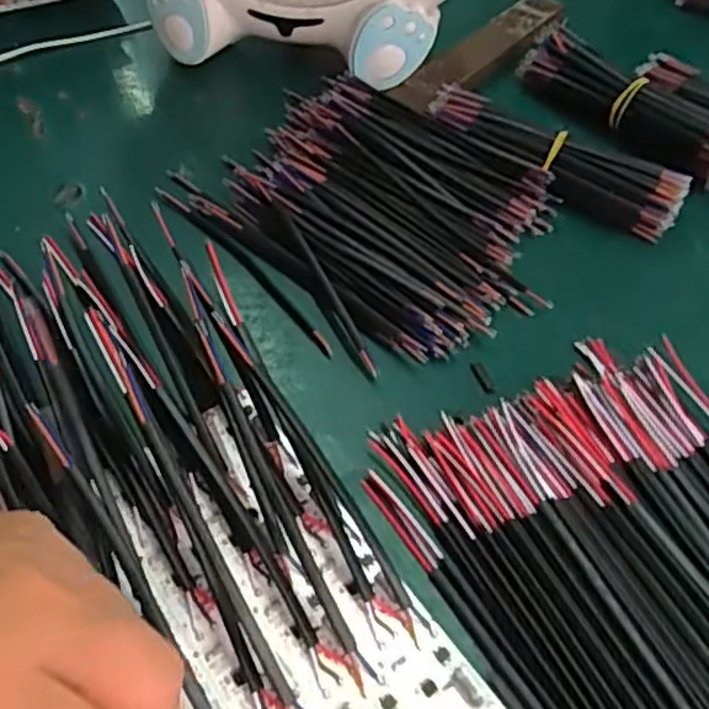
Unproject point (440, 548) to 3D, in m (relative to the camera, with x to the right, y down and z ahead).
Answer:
(0.031, 0.072, 0.307)

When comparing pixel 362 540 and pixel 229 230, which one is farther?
pixel 229 230

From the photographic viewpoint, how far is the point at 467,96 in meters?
0.433

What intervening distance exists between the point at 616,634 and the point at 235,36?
0.400m

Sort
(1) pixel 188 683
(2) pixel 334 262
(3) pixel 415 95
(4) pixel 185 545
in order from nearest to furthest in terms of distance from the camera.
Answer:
1. (1) pixel 188 683
2. (4) pixel 185 545
3. (2) pixel 334 262
4. (3) pixel 415 95

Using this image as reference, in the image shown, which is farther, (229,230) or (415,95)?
(415,95)

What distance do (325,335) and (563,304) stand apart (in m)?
0.123

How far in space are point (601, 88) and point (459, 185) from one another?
5.54 inches

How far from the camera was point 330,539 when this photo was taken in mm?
305

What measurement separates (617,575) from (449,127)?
25.5 centimetres

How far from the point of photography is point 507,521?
30.8 cm

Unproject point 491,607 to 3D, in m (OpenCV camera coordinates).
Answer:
(0.048, 0.089, 0.297)

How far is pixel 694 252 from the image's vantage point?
0.426m

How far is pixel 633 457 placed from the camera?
32.9 centimetres

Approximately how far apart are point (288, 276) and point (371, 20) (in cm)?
18.2

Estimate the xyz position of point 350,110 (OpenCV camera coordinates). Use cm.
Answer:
(-0.3, -15.2, 44.1)

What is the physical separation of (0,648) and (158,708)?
44 mm

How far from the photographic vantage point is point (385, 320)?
1.190 ft

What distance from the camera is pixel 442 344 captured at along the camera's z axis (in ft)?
1.183

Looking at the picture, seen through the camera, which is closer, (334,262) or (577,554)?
(577,554)

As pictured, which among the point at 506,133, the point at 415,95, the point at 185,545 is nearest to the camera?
the point at 185,545

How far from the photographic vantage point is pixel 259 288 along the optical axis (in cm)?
37.4

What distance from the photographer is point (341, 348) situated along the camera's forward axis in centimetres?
35.8
